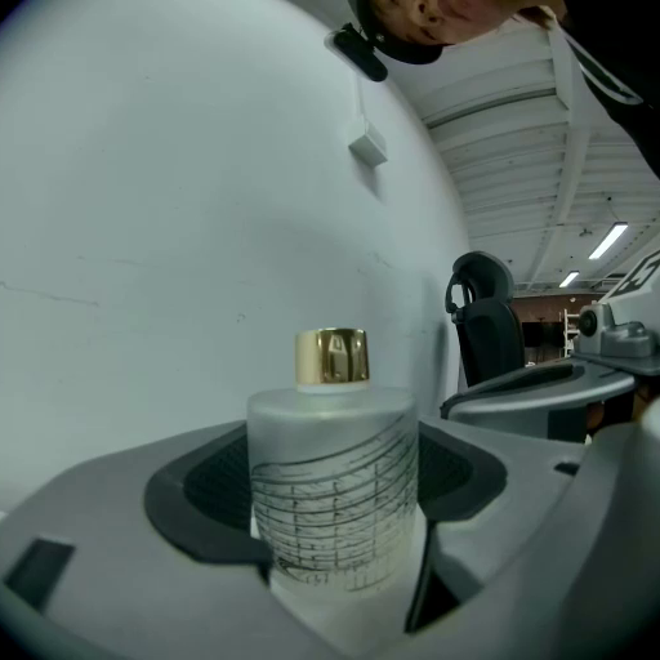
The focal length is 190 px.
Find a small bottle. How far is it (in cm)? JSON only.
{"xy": [335, 485], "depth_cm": 5.2}
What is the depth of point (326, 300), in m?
0.26
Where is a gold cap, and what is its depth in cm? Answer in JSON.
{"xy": [331, 356], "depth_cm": 6.8}
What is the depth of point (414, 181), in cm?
57.2
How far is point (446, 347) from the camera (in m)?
0.76
